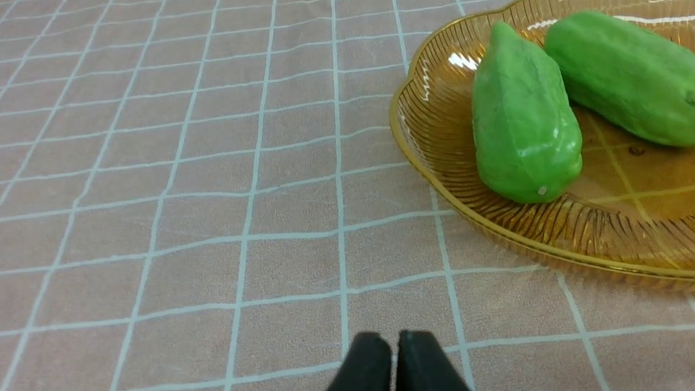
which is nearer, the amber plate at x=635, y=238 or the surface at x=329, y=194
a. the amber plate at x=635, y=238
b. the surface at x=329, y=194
a. the amber plate at x=635, y=238
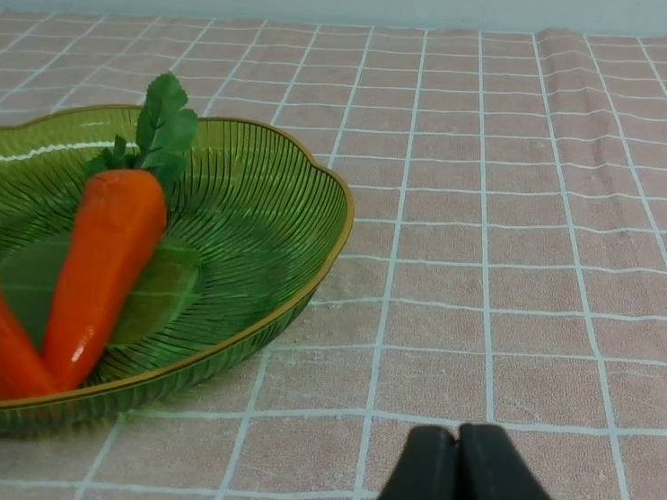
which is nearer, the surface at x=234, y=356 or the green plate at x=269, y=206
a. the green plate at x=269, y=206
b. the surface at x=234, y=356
b. the surface at x=234, y=356
